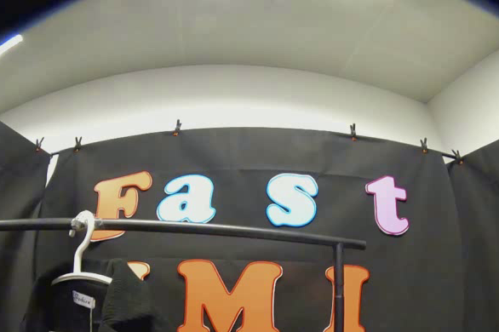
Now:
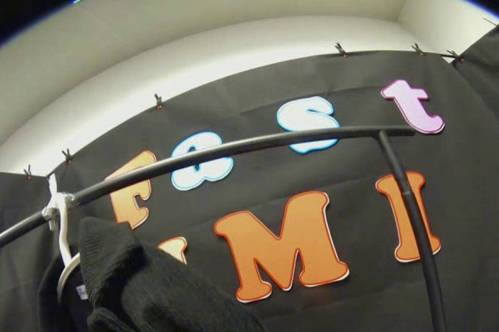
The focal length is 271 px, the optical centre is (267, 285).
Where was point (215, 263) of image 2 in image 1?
[168, 296]
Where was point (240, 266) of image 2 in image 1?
[188, 307]
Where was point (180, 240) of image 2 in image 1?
[145, 266]
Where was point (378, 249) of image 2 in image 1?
[310, 326]
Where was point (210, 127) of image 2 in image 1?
[209, 172]
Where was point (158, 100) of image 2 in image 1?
[178, 127]
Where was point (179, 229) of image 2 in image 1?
[147, 255]
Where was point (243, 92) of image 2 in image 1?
[251, 148]
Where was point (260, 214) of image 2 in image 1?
[221, 267]
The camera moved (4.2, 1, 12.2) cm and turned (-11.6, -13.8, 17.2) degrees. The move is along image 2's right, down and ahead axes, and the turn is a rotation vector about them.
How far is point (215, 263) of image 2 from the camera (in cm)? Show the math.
In image 1: (168, 296)
Lens distortion: too large to triangulate
Depth by eye: about 93.4 cm
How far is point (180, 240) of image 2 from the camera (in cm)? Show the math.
In image 1: (145, 266)
Lens distortion: too large to triangulate
Depth by eye: about 95.3 cm
